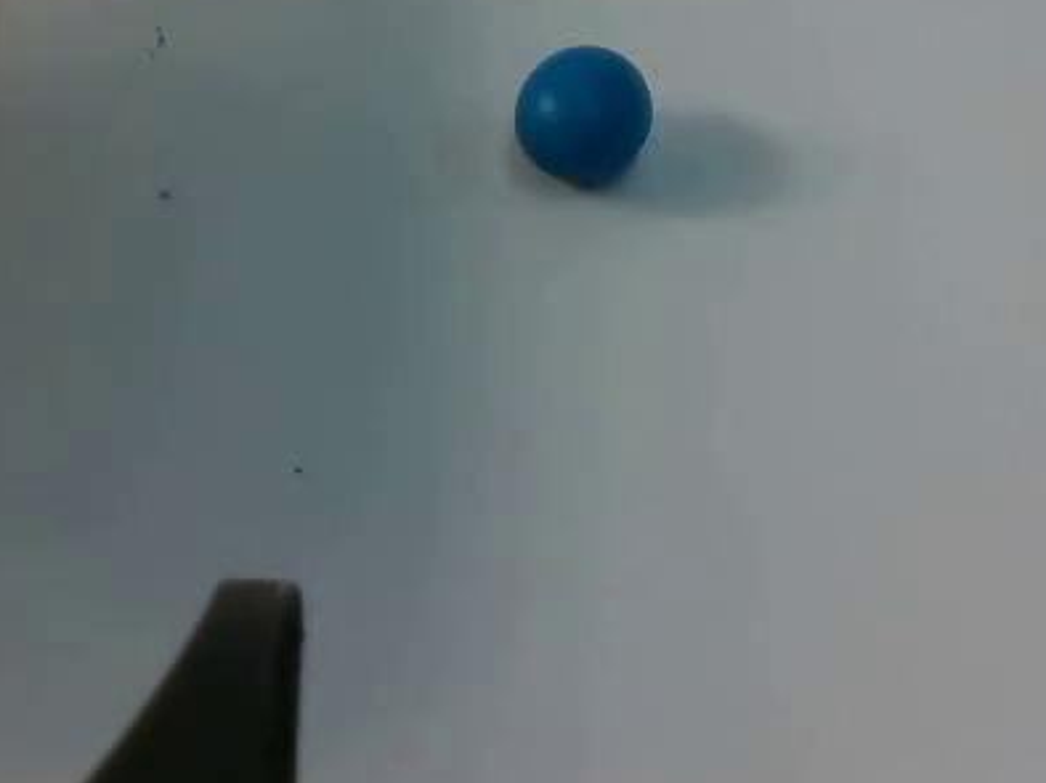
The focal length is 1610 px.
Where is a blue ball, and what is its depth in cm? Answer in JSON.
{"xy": [585, 112], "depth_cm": 48.7}
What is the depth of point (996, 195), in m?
0.496
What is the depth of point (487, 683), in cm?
40.8
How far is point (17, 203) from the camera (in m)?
0.527
